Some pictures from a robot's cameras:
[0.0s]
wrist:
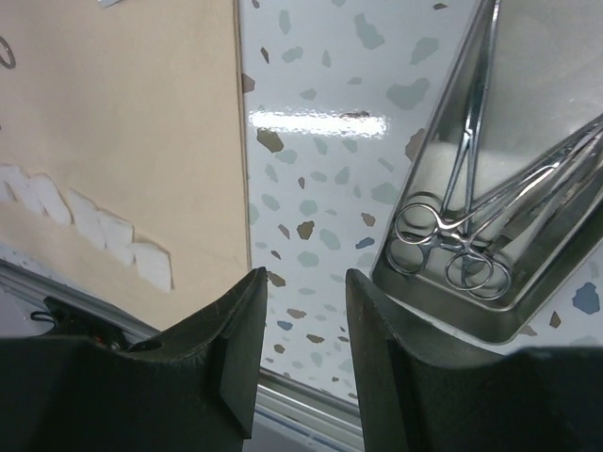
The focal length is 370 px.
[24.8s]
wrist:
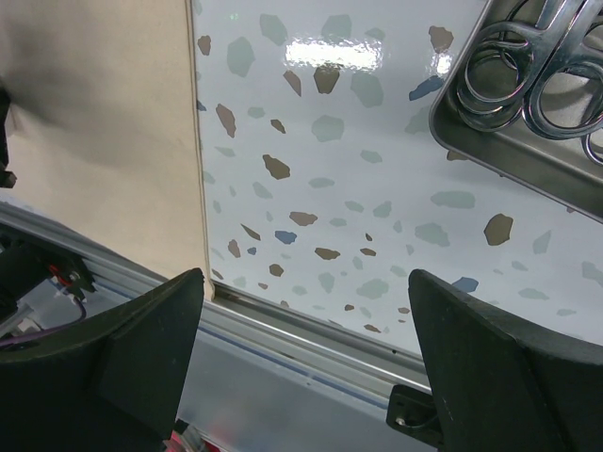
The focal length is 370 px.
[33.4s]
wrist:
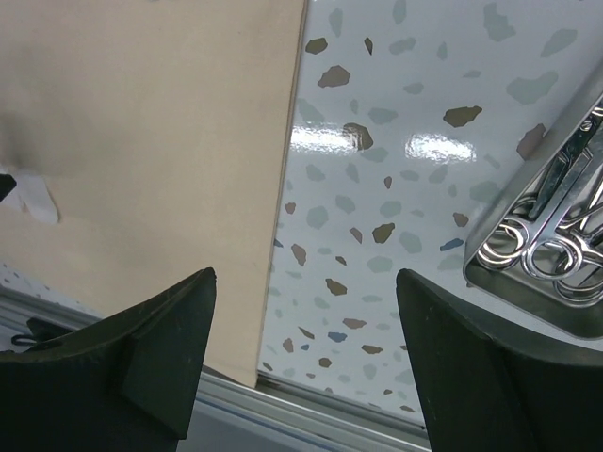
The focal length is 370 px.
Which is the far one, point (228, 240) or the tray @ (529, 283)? point (228, 240)
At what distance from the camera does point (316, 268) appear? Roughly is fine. approx. 30cm
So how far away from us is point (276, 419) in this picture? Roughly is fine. approx. 45cm
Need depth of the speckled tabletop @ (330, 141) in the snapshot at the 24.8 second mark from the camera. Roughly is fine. approx. 20cm
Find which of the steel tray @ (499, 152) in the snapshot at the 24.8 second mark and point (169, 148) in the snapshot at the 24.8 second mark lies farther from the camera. point (169, 148) in the snapshot at the 24.8 second mark
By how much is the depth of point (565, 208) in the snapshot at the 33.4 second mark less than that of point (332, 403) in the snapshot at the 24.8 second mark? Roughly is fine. 21cm
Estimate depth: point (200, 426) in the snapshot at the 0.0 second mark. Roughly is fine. approx. 7cm
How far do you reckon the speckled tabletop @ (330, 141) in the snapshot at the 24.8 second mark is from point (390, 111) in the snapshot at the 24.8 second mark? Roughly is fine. approx. 4cm
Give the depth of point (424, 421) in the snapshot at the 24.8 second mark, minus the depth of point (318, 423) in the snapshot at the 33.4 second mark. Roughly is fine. -10cm
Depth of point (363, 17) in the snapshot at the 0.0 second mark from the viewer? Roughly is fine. approx. 18cm
